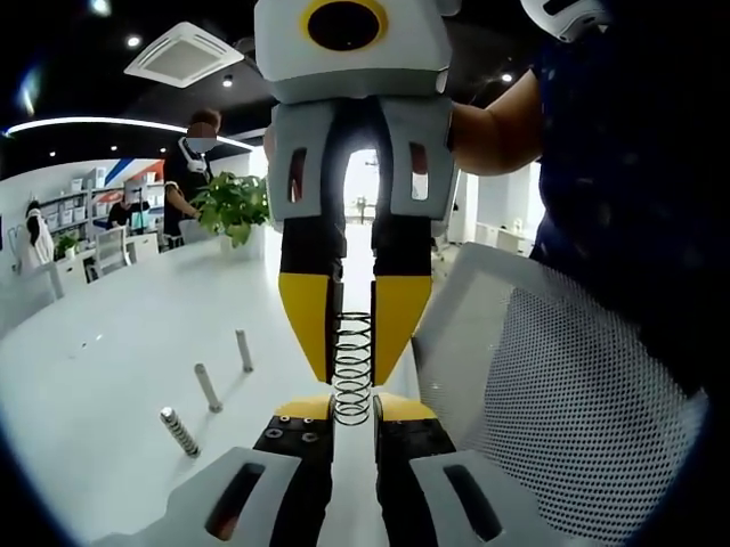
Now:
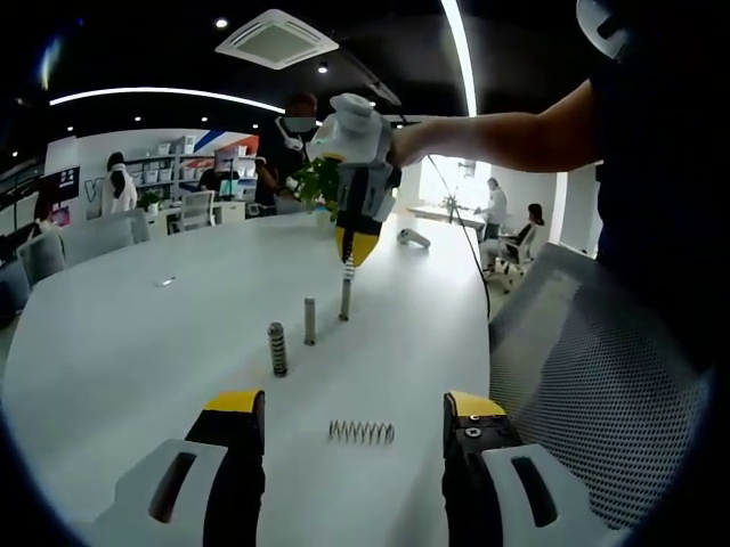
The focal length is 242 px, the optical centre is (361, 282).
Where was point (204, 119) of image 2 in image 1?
[114, 147]
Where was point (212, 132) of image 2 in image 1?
[122, 161]
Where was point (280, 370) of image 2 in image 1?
[191, 452]
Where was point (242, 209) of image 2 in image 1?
[154, 241]
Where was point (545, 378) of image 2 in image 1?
[490, 401]
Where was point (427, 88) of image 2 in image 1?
hidden
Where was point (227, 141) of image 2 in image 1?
[136, 170]
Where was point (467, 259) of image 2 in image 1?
hidden
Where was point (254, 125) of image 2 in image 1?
[162, 149]
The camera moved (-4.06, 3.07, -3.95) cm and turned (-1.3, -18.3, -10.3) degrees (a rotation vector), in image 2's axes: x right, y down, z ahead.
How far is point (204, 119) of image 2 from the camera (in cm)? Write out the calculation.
Match in image 1: (114, 147)
Lens distortion: too large to triangulate
Estimated depth ~ 325.9 cm
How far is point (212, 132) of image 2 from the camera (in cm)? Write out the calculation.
Match in image 1: (122, 161)
Lens distortion: too large to triangulate
Estimated depth ~ 357.9 cm
